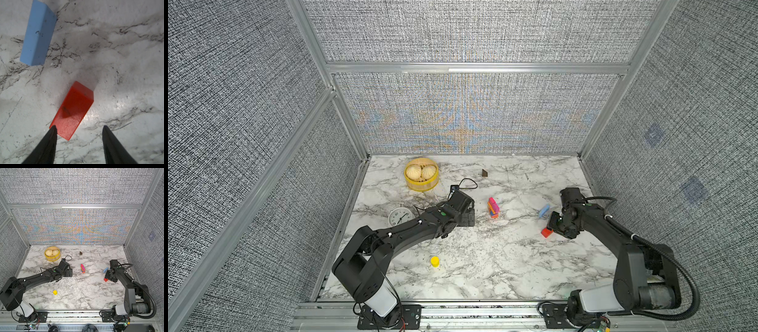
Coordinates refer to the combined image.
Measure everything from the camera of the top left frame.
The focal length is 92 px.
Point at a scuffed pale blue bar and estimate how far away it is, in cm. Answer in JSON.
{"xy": [38, 35], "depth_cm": 9.4}
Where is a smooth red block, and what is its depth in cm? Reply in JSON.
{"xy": [74, 109], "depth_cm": 10.3}
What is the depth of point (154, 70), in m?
0.113
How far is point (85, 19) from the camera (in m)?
0.112
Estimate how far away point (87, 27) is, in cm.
11.3
